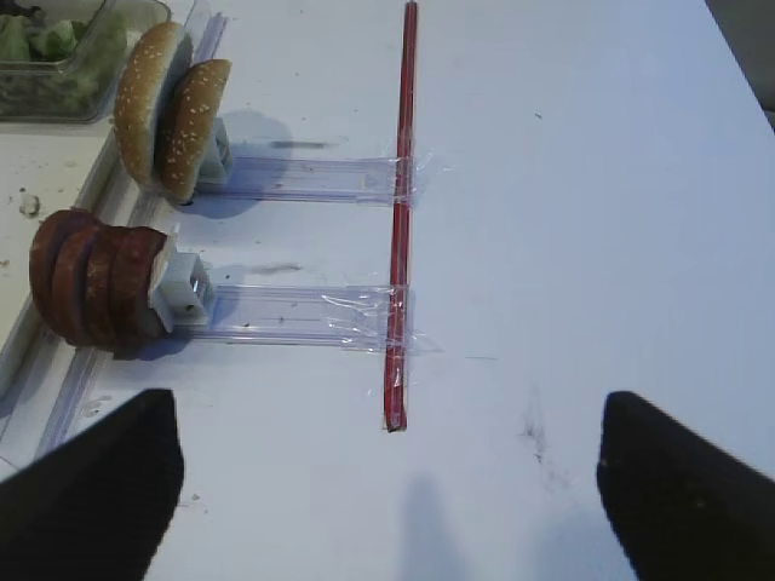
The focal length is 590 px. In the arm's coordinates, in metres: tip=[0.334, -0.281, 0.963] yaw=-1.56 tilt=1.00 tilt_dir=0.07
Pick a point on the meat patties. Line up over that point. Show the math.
Meat patties: pixel (97, 280)
Where the gripper would land: (417, 575)
Offset right in the image ≈ -0.147 m
Offset up in the image ≈ 0.118 m
Image right, in the arm's axes = (cos(yaw), sin(yaw)) = (cos(-1.56), sin(-1.56)) = (0.011, -1.000)
Image up, in the arm's axes = (-sin(yaw), cos(yaw)) = (1.000, 0.011)
Move = offset right × image right + offset up × image up = -0.147 × (0.011, -1.000) + 0.118 × (1.000, 0.011) = (0.116, 0.148) m
Goal = tip + move = (0.334, -0.281) + (0.116, 0.148) = (0.450, -0.133) m
Distance to move = √(0.116² + 0.148²) = 0.188 m
Lined up already (within 0.02 m)? 0.188 ≥ 0.02, so no
